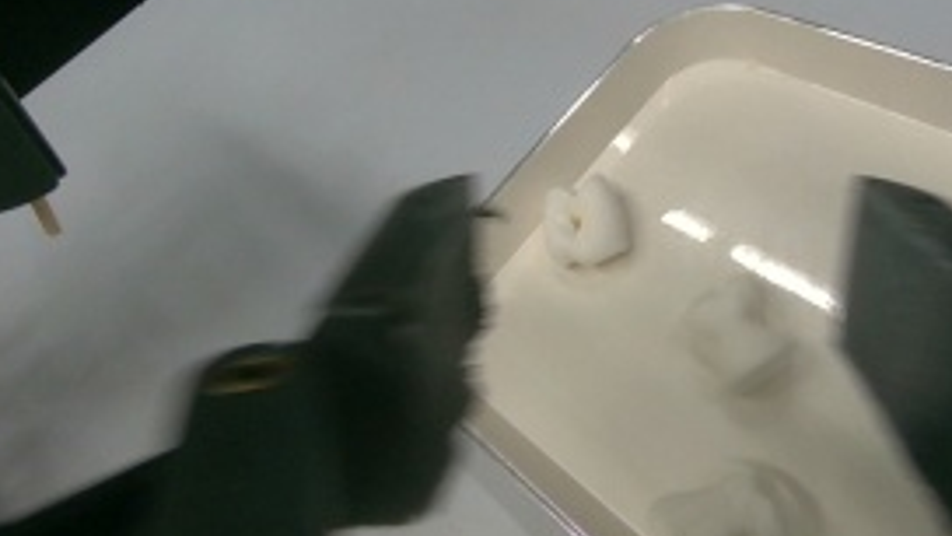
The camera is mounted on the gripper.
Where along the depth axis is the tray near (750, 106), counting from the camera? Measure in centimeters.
That's 23.6 cm.

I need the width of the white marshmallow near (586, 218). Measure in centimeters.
I'd estimate 2.6 cm.

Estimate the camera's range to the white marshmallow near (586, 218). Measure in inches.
Close to 8.6 in.

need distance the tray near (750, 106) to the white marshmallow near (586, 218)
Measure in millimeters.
That's roughly 64 mm.

